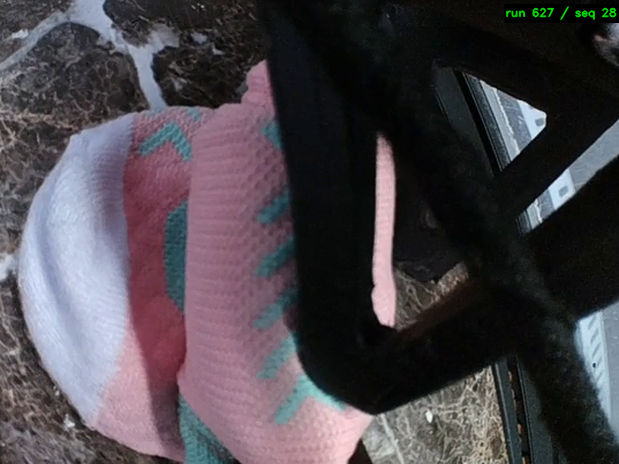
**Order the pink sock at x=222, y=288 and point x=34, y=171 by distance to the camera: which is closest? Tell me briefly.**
The pink sock at x=222, y=288 is closer to the camera.

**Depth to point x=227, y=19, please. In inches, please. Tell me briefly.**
Looks like 5 inches.

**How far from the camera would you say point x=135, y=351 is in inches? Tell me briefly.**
3 inches.

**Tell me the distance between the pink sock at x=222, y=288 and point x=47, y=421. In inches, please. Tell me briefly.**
I get 3 inches.

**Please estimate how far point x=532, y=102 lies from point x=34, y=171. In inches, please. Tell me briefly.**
It comes to 5 inches.

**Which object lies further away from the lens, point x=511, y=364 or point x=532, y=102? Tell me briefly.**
Point x=511, y=364, it's more distant.

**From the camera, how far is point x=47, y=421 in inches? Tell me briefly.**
Around 3 inches.

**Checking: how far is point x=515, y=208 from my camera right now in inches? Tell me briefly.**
About 4 inches from the camera.

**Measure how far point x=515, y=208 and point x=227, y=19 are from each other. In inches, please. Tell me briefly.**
Roughly 4 inches.

